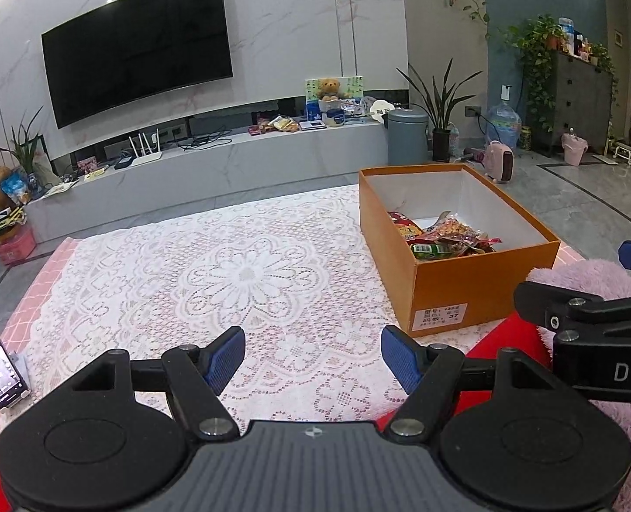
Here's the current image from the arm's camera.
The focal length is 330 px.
* **farther from lens, the orange cardboard box located at column 443, row 295 or the surface at column 386, row 97:** surface at column 386, row 97
* **the surface at column 438, row 99 distance from lens (meters):** 1.89
* **the surface at column 346, row 263 camera range (meters):** 0.47
* **the surface at column 298, row 105 → the orange cardboard box located at column 443, row 295 length (meters):** 1.95
* **camera range gap the surface at column 518, row 111 over the surface at column 470, row 180 (meters):** 1.62
* **closer one (the surface at column 245, row 28, the surface at column 298, row 105):** surface at column 245, row 28
